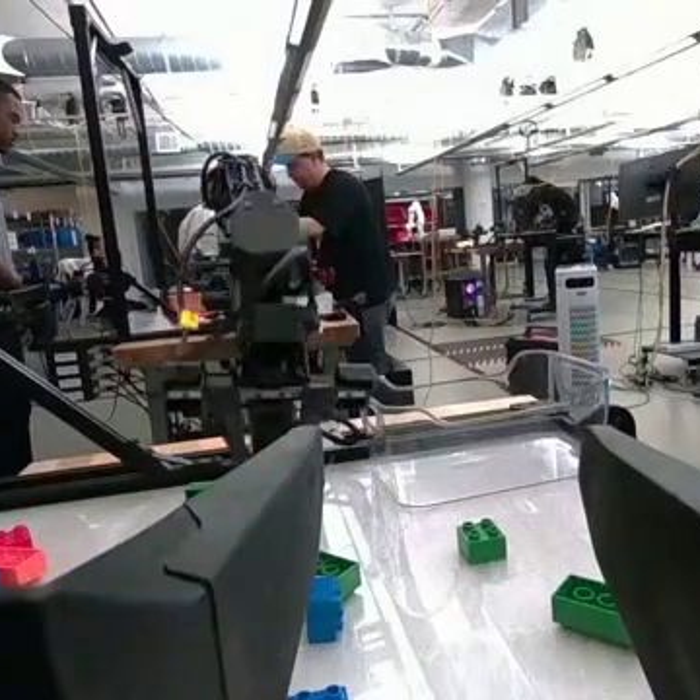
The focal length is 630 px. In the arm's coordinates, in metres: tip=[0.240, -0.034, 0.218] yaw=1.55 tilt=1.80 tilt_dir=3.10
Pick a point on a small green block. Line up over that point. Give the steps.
Small green block: pixel (483, 541)
Spot straight below the gripper: below the picture
Gap right in the picture ≈ 0.054 m
Gap up in the picture ≈ 0.383 m
Picture right, in the arm's axes = (cos(yaw), sin(yaw)) = (cos(1.55), sin(1.55)) = (0.021, 1.000)
Picture up, in the arm's axes = (-sin(yaw), cos(yaw)) = (-1.000, 0.021)
Move = gap right × picture right + gap up × picture up = 0.054 × (0.021, 1.000) + 0.383 × (-1.000, 0.021) = (-0.382, 0.062) m
New position = tip + move = (0.240, -0.034) + (-0.382, 0.062) = (-0.142, 0.028) m
Distance to move = √((-0.382)² + 0.062²) = 0.387 m
Lined up before the move (within 0.02 m)? 0.387 ≥ 0.02, so no
